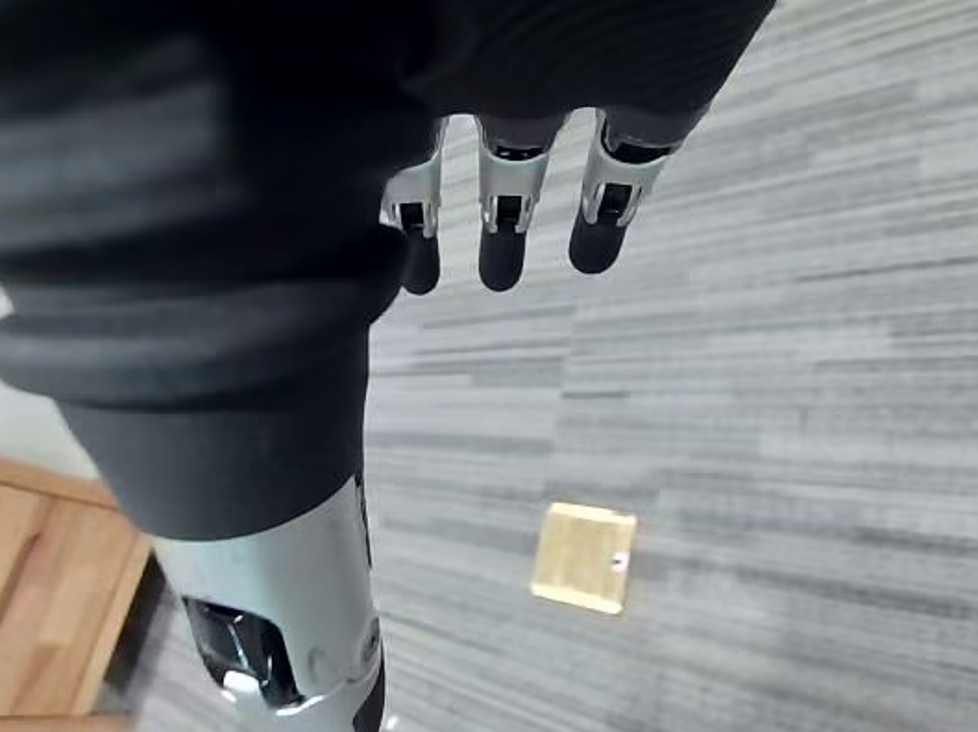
The answer for where the black garment at (154, 134) is vertically in the image relative to the brass-coloured floor plate at (586, 542) is up.
direction to move the black garment at (154, 134) to reach the brass-coloured floor plate at (586, 542), left or right: right
toward the brass-coloured floor plate at (586, 542), the camera-relative depth direction for the black garment at (154, 134): farther
